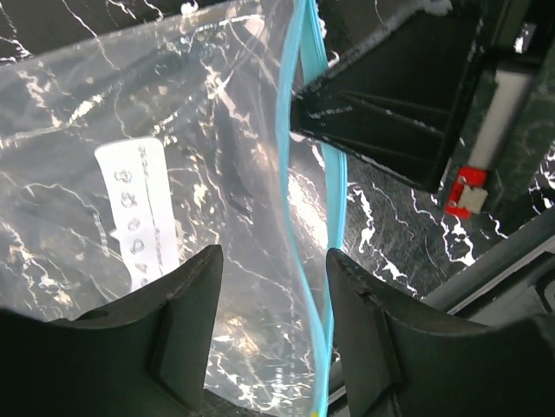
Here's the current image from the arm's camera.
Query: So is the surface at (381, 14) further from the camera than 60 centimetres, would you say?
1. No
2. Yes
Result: 1
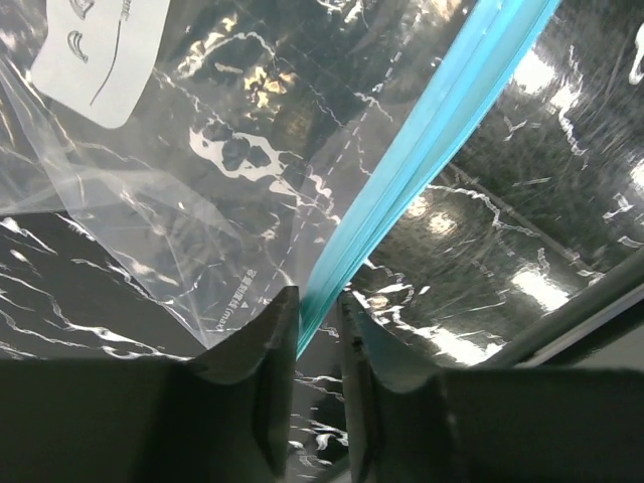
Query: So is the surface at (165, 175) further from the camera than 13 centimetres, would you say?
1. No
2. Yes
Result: 2
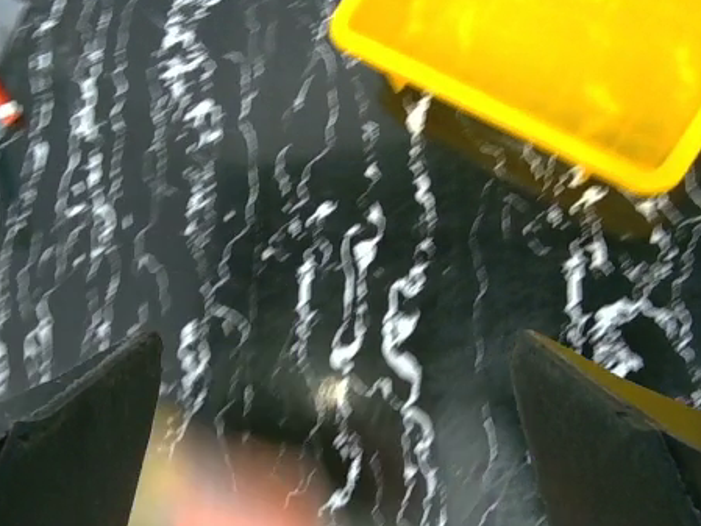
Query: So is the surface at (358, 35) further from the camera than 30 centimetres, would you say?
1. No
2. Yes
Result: 2
